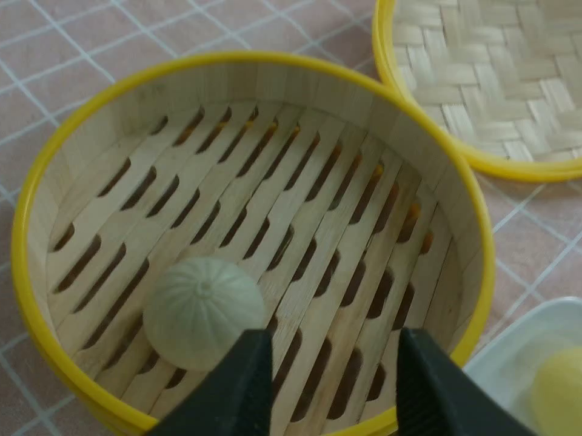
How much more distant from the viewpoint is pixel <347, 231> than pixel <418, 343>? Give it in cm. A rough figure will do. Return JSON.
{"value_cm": 20}
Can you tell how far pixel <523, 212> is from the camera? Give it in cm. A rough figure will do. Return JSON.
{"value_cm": 36}
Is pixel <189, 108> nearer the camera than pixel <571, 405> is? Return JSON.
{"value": false}
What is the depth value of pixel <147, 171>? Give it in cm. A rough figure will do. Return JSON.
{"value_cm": 31}
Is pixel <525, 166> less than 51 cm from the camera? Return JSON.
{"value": true}
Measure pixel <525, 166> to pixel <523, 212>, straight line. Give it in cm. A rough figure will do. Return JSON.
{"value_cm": 3}
